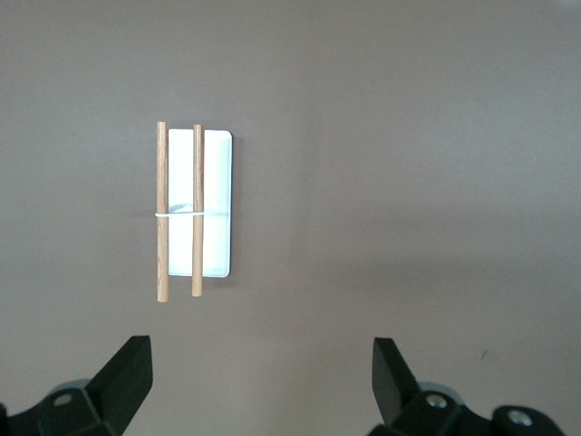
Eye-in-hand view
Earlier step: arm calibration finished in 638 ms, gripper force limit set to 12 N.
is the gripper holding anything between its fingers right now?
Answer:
No, the gripper's fingers are empty.
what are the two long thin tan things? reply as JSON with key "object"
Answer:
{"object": "wooden sticks"}
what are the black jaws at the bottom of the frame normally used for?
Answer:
They're normally used to grasp and hold objects so the robot can move them.
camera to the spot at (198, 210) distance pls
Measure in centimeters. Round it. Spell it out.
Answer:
fifty-three centimetres
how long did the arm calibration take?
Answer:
638 ms
